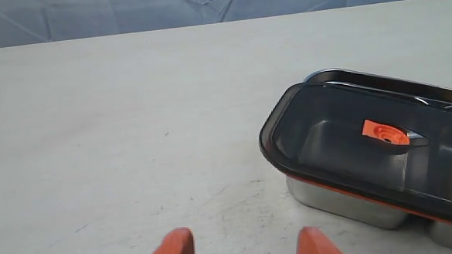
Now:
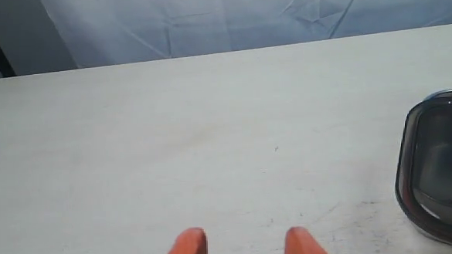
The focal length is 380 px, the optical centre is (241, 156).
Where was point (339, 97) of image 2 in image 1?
[229, 80]
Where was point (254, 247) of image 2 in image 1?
[143, 236]
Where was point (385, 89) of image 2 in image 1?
[271, 72]
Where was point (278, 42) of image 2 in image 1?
[169, 25]
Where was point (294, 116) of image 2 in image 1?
[185, 101]
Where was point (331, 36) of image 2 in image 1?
[221, 19]
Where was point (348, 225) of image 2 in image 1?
[236, 205]
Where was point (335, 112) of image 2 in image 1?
[225, 95]
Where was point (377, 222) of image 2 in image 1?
[263, 199]
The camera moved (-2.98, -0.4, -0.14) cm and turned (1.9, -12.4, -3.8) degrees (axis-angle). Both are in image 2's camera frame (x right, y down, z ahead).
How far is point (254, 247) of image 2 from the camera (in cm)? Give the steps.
Same point in image 1: (143, 236)
Lens distortion: small
Without the rotation = (143, 236) rotated by (-1.9, 12.4, 3.8) degrees = (222, 243)
Disparity in x = 222 - 254 = -32 px
Pixels from centre = 222 - 241 = -19 px
Depth = (focal length * move right - pixels from centre * move ahead) / disparity = (380 * (-2.98) - (-19) * (-0.14)) / (-32) = (-1132.4 - 2.66) / (-32) = -1135.06 / (-32) = 35.5 cm
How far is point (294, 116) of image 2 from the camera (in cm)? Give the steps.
Same point in image 1: (185, 101)
Lens distortion: small
Without the rotation = (185, 101) rotated by (-1.9, 12.4, 3.8) degrees = (271, 113)
Disparity in x = 271 - 294 = -23 px
Pixels from centre = 271 - 241 = 30 px
Depth = (focal length * move right - pixels from centre * move ahead) / disparity = (380 * (-2.98) - 30 * (-0.14)) / (-23) = (-1132.4 - (-4.2)) / (-23) = -1128.2 / (-23) = 49.1 cm
